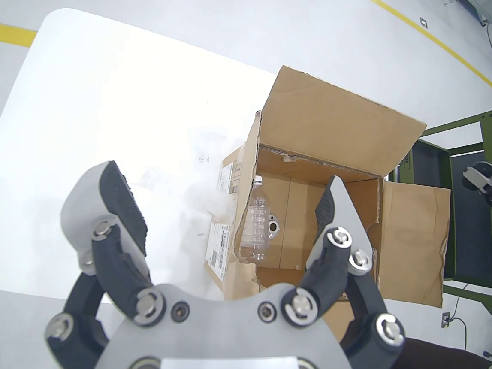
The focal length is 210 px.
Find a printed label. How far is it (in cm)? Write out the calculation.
Pixel: (219, 234)
Edges: (214, 273), (220, 223)
Span in pixels = √((220 - 214)² + (273 - 223)²) = 50 px
Actual span ≈ 8.4 cm
Distance from the camera = focal length · actual span / span in pixels = 210 · 8.4 / 50 = 35.3 cm
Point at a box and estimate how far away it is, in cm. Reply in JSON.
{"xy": [312, 131], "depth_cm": 33.1}
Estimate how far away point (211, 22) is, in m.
1.23
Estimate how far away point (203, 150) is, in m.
0.47
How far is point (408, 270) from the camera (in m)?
0.36
